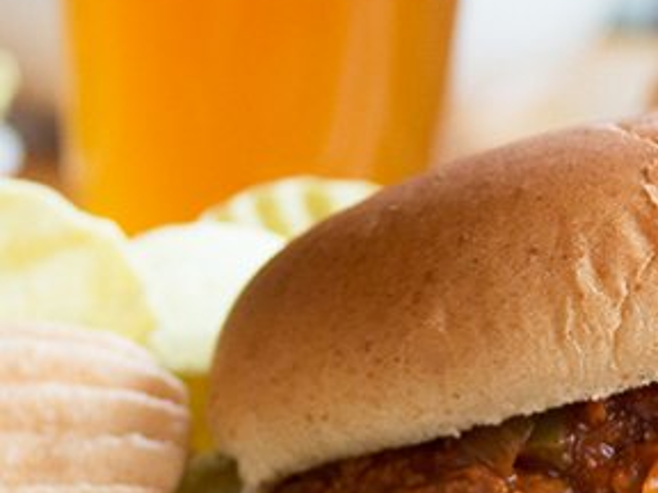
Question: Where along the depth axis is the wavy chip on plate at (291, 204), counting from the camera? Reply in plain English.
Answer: The camera is separated from the wavy chip on plate at (291, 204) by 47.1 centimeters.

